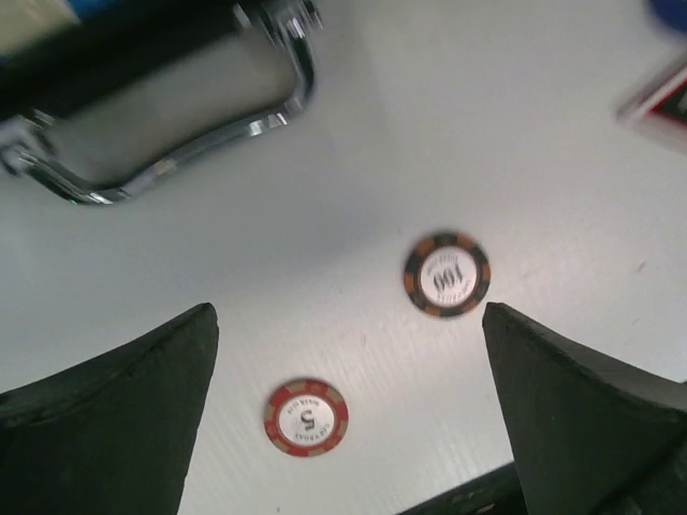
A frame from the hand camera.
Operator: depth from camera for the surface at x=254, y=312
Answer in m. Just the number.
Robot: 0.210
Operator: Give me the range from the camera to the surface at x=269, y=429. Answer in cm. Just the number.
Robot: 22.0
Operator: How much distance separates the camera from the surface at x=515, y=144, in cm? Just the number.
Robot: 20.0
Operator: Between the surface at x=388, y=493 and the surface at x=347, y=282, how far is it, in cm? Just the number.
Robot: 11.4
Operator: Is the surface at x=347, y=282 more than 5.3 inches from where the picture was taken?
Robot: Yes
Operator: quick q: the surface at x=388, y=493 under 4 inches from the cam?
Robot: No
